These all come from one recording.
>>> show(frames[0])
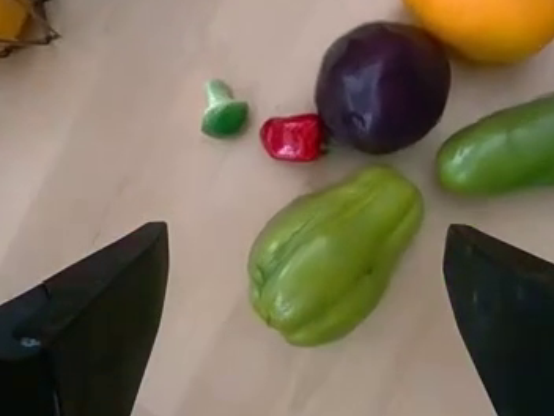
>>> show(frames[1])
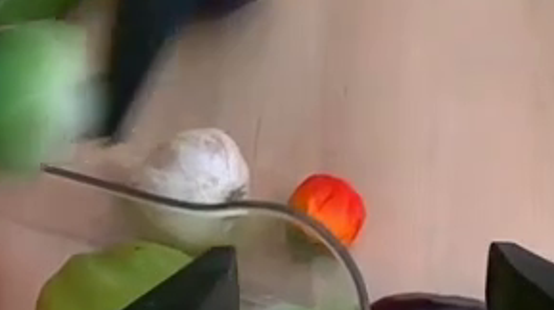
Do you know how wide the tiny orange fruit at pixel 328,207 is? About 2.0cm, judging by the image.
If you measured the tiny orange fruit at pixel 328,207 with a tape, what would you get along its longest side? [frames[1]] I'd put the tiny orange fruit at pixel 328,207 at 3.0cm.
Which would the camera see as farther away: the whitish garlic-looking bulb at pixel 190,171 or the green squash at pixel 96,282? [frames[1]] The whitish garlic-looking bulb.
